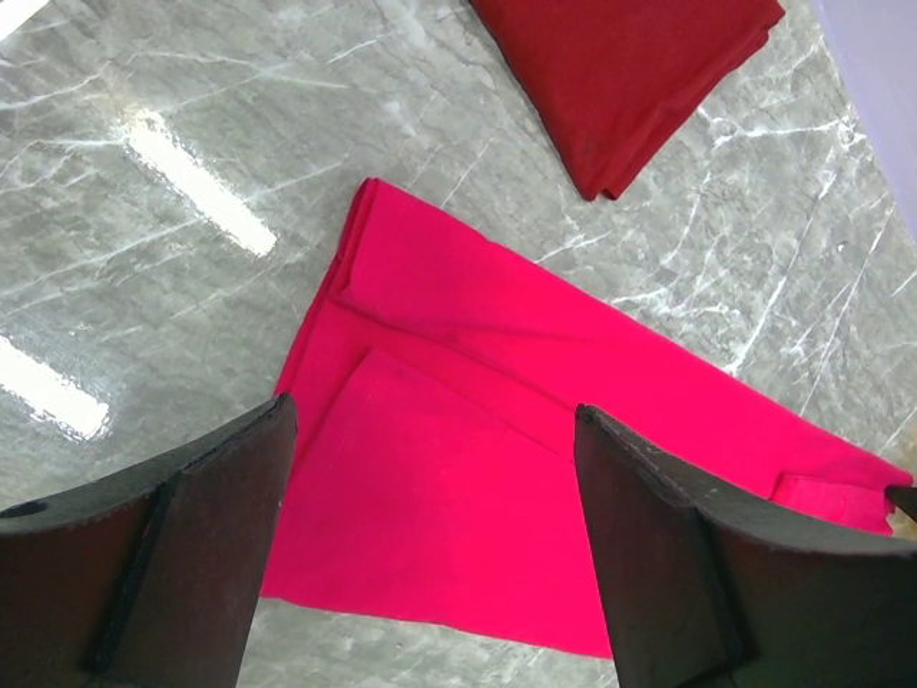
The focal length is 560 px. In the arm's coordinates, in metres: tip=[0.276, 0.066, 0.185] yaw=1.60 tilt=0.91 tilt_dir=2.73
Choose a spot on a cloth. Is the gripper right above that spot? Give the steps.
Cloth: pixel (444, 361)
Spot straight below the gripper: (293, 354)
Gap right in the image ≈ 0.088 m
Gap up in the image ≈ -0.008 m
Image right, in the arm's axes = (cos(yaw), sin(yaw)) = (cos(1.60), sin(1.60)) = (-0.029, 1.000)
Image up, in the arm's axes = (-sin(yaw), cos(yaw)) = (-1.000, -0.029)
Move = gap right × image right + gap up × image up = 0.088 × (-0.029, 1.000) + (-0.008) × (-1.000, -0.029) = (0.005, 0.088) m
Target = tip + move = (0.276, 0.066) + (0.005, 0.088) = (0.281, 0.154) m
Length of the move = √(0.005² + 0.088²) = 0.088 m
Lined up (within 0.02 m)? 0.088 ≥ 0.02, so no
